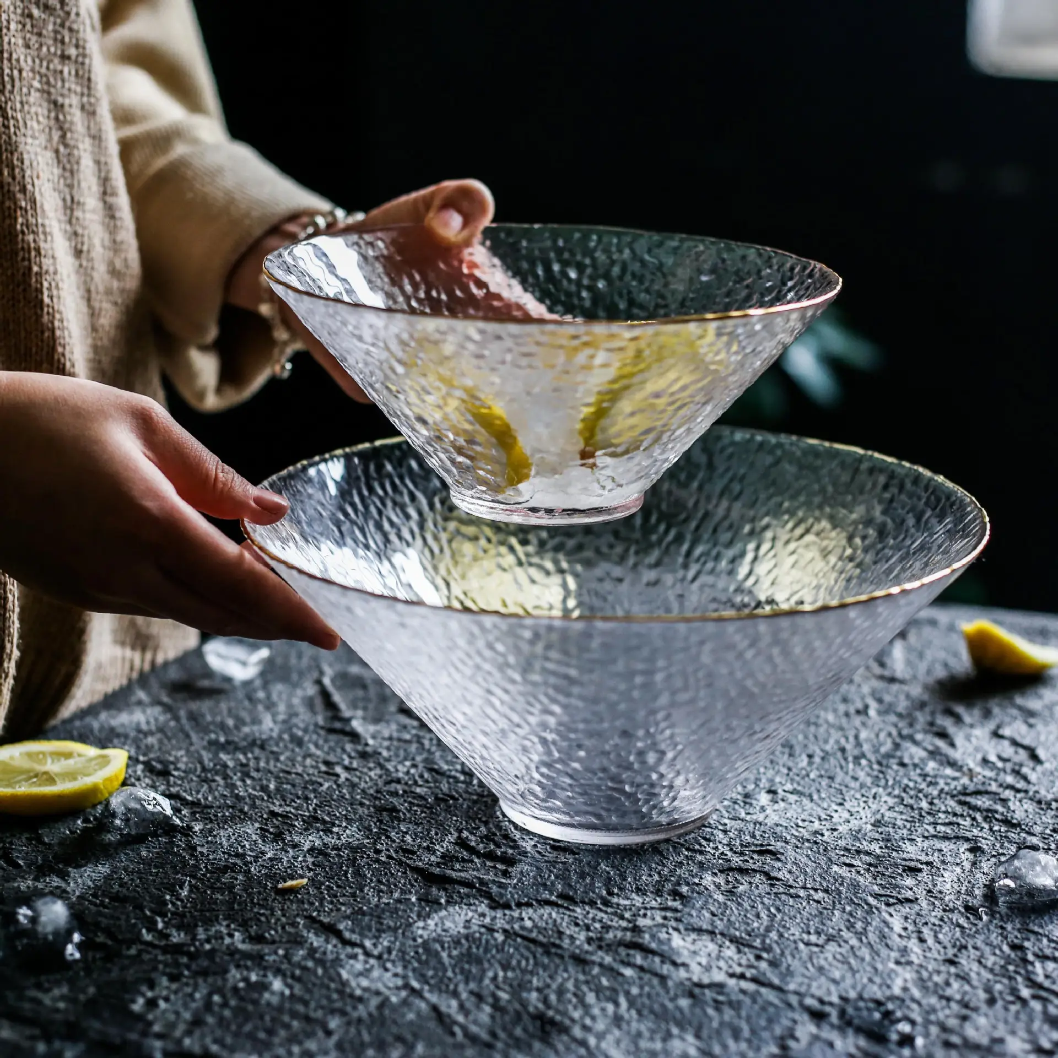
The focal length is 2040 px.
1. Determine whether the ice cube at [136, 815] is narrower than 0.4 inches.
no
2. how long is the thing, the gold rim of bowl at [668, 618]
around 7.9 inches
3. Determine the length of the lemon slice at [468, 422].
around 1.9 inches
